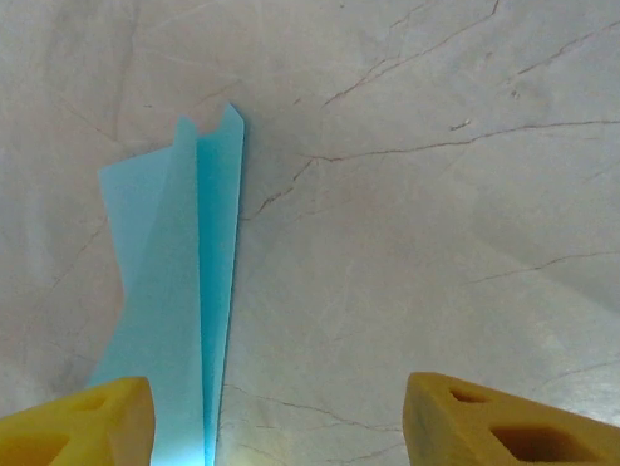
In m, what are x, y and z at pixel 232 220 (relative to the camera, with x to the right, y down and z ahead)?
(-0.027, -0.004, 0.169)

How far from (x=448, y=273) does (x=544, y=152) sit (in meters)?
0.04

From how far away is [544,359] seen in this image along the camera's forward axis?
12.3cm

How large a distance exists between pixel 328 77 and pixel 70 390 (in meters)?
0.22

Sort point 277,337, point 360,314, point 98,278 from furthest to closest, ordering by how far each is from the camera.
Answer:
1. point 98,278
2. point 277,337
3. point 360,314

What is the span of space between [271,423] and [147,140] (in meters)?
0.12

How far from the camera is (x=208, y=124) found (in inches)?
6.56

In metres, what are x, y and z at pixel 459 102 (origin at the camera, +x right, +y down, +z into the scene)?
(0.036, -0.032, 0.121)

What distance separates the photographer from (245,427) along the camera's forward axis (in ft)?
0.61

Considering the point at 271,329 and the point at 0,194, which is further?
the point at 0,194

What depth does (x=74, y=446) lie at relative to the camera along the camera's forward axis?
2.58 inches

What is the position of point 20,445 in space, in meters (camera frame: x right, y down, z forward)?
(-0.042, 0.031, 0.070)

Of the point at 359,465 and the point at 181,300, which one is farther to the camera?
the point at 181,300

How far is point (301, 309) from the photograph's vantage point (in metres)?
0.16

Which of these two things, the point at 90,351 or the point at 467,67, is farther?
the point at 90,351

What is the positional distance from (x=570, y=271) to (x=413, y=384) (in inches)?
2.05

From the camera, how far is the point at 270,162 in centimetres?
15.6

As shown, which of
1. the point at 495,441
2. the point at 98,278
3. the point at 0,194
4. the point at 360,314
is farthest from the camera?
the point at 0,194

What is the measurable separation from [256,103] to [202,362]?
0.334 feet

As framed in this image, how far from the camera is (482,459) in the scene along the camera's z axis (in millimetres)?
64

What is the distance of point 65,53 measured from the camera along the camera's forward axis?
0.668 feet

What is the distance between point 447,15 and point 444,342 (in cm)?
8.3

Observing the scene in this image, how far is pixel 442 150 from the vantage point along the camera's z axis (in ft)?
0.41
